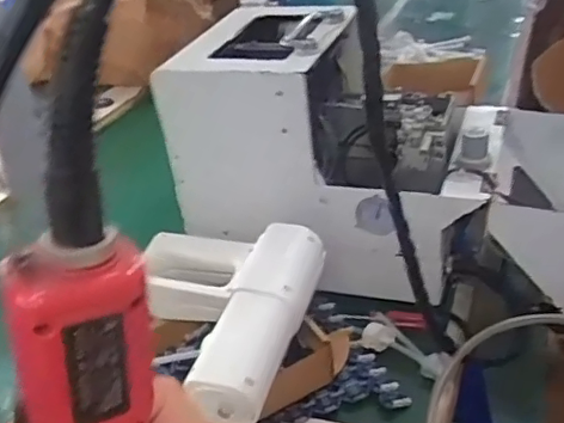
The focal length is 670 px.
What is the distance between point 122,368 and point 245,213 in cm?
58.2

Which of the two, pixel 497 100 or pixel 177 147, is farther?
pixel 497 100

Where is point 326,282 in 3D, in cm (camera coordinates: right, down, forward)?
(5.4, 8.5, 79.5)

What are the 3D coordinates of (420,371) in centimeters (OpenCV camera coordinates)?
(13.8, 15.9, 66.1)

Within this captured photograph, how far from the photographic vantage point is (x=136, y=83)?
1533mm

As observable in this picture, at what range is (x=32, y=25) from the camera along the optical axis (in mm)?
188

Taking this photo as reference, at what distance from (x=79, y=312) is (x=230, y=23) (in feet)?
2.274

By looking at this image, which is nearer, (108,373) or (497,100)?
(108,373)

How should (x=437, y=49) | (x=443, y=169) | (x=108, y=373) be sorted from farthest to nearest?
(x=437, y=49), (x=443, y=169), (x=108, y=373)

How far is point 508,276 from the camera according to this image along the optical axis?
2.465 ft

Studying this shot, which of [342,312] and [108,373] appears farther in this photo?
[342,312]

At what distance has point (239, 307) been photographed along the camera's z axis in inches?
23.07

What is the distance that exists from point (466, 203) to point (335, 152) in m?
0.165

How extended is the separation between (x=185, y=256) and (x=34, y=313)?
52.5cm

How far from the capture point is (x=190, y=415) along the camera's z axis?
24.8cm

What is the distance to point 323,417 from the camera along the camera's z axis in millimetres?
624

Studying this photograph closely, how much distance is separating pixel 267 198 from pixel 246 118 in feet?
0.356

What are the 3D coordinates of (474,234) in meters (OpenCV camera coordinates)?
(0.208, 0.025, 0.717)

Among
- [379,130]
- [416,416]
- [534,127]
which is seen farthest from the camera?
[534,127]

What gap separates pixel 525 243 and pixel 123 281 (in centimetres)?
55.1

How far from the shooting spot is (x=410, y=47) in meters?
1.519

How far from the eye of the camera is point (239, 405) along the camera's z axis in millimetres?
533

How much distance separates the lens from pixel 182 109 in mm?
702
